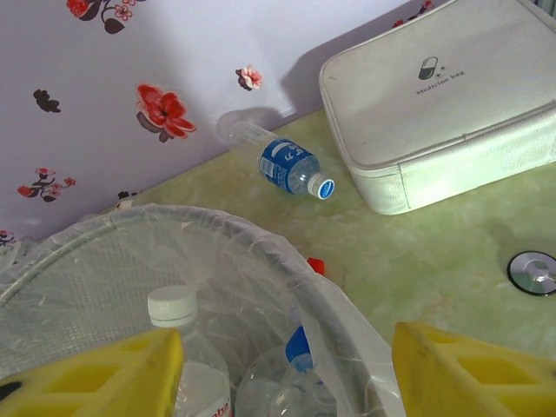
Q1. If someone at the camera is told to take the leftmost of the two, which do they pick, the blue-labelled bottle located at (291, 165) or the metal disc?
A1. the blue-labelled bottle

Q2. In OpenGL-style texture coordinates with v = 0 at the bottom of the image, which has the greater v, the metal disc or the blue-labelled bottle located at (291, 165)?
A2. the blue-labelled bottle

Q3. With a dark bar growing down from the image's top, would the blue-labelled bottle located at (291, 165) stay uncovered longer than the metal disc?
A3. no

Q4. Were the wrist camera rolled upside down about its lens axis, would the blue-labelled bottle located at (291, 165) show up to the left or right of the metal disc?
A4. right

